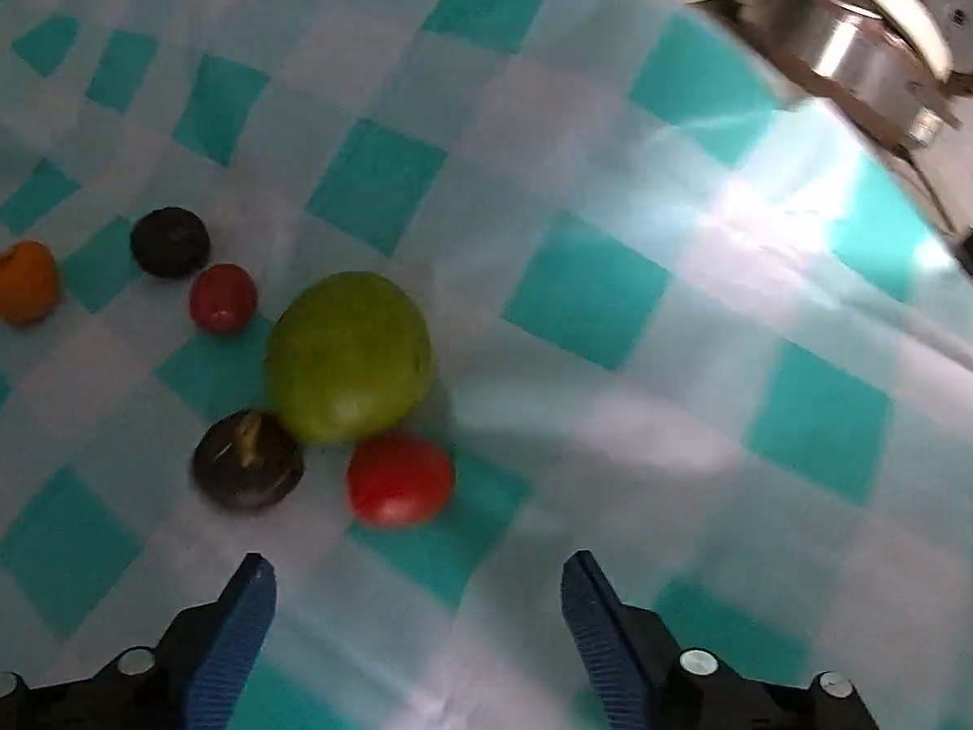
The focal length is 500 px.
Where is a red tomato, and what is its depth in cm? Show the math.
Position in the image: (400, 479)
Endpoints: (346, 480), (454, 480)
Span in pixels = 454 − 346 = 108 px
Physical span ≈ 3.7 cm
Depth = focal length × physical span ÷ span in pixels = 500 × 3.7 ÷ 108 = 17.1 cm
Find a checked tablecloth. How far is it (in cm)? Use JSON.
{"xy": [582, 301], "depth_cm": 18.9}
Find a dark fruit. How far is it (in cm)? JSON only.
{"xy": [248, 463], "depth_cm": 16.9}
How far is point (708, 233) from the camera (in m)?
0.168
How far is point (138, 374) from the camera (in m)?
0.196
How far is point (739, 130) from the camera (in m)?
0.146
